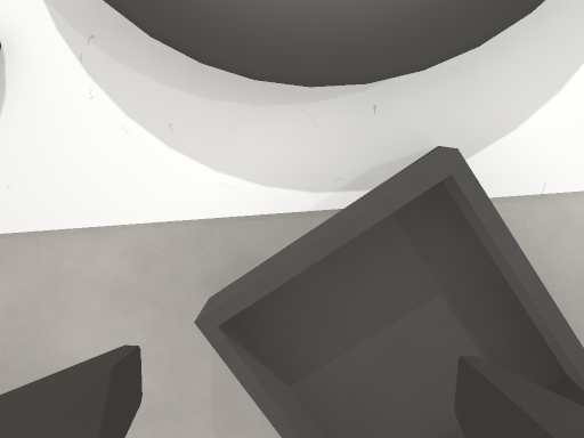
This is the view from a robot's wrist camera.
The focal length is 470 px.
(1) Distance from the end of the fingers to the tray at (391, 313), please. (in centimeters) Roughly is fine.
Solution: 10 cm
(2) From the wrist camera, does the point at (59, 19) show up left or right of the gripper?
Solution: left
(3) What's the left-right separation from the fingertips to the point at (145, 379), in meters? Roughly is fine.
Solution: left by 0.07 m
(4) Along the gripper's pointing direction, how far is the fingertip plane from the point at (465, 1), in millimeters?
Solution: 73 mm
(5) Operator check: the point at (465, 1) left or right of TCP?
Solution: right
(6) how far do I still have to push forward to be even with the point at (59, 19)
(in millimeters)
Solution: 92 mm
